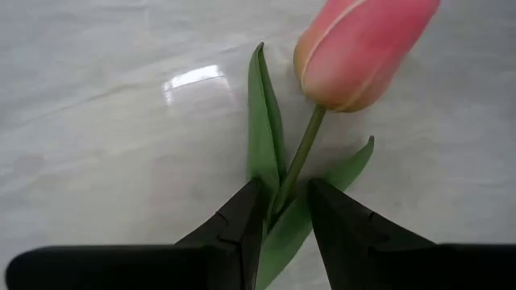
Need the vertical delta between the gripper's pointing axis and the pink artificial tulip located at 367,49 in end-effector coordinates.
That's 2.2 in up, gripper frame.
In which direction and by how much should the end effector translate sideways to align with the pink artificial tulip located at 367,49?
Around 0.9 in to the right.
